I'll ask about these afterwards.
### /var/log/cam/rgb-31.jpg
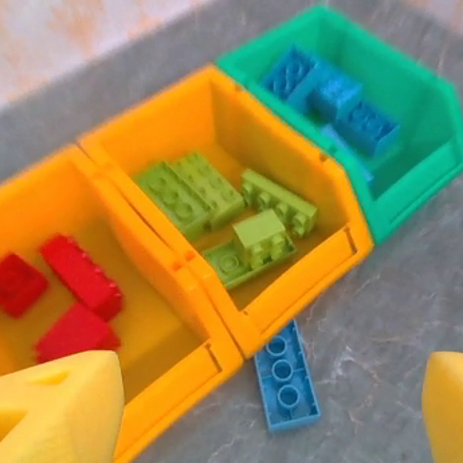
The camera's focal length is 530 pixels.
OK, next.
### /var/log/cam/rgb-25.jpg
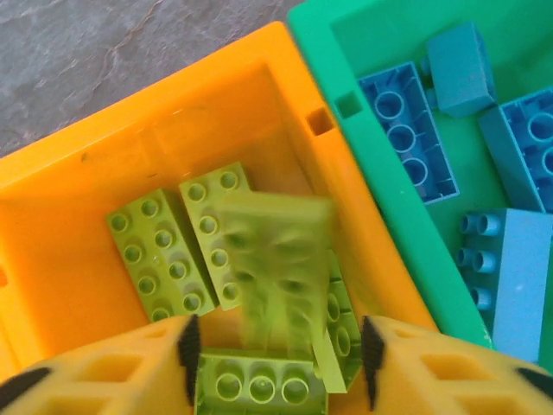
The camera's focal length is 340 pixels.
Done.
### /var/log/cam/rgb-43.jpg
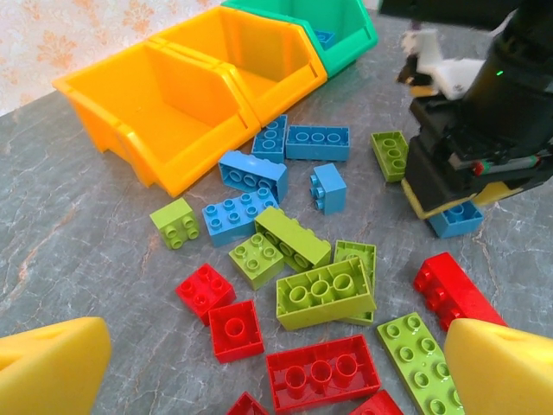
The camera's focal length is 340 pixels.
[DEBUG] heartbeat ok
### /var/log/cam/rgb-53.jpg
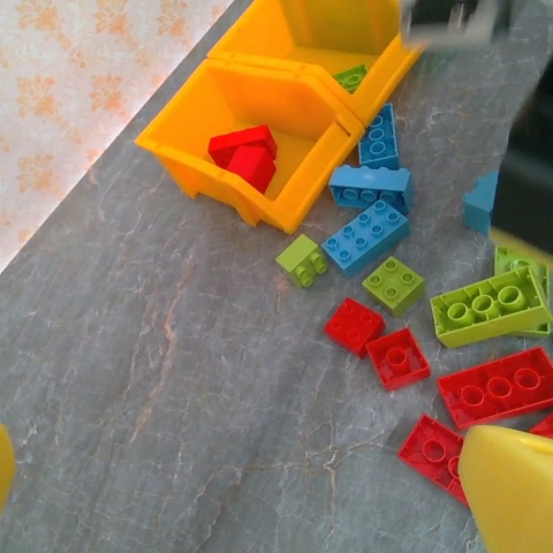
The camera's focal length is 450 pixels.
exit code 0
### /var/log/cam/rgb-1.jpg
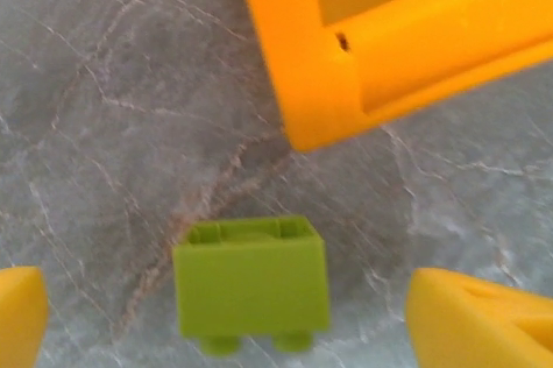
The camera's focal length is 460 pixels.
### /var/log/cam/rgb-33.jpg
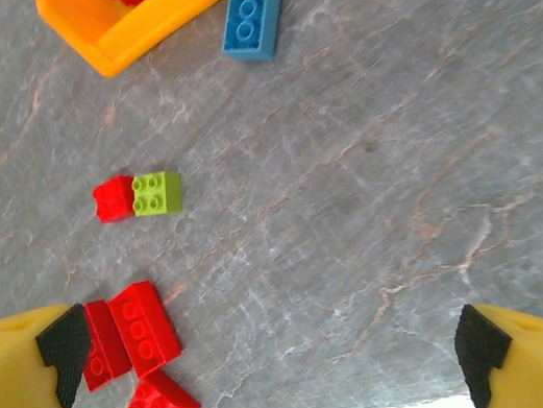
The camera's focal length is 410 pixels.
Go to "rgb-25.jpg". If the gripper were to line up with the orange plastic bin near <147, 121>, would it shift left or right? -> For the orange plastic bin near <147, 121>, it's left.
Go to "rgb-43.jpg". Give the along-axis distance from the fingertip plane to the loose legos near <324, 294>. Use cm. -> It's 10.9 centimetres.
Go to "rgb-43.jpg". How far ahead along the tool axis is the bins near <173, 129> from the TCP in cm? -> 33.4 centimetres.
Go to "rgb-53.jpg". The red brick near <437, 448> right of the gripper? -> yep
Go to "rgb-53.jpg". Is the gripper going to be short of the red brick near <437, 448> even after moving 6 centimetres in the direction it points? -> yep
